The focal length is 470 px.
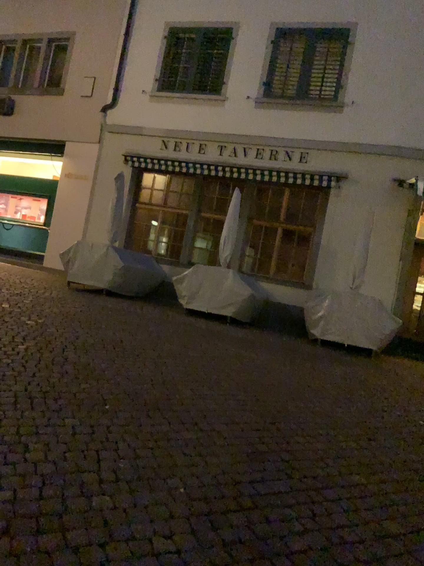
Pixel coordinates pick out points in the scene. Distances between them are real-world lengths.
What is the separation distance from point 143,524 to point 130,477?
384 millimetres

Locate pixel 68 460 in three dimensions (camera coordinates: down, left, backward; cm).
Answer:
(97, 76, -250)

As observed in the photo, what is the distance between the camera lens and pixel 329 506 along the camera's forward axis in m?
2.52

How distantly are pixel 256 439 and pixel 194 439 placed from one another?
0.46 m

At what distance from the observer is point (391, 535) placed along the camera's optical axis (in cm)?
236

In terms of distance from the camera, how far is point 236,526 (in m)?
2.19

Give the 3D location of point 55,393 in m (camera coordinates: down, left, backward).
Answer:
(0.83, 1.12, -3.36)

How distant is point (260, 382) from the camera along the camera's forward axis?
15.2 feet

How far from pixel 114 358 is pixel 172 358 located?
2.19 ft

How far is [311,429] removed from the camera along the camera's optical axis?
362 cm

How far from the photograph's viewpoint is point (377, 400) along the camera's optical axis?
15.5 ft

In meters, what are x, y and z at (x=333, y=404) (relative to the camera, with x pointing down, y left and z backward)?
(1.17, -1.12, -4.32)

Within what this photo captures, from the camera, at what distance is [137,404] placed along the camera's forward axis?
137 inches

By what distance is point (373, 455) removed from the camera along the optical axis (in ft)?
10.9

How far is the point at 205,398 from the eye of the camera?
3.92 meters

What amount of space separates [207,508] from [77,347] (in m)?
2.67
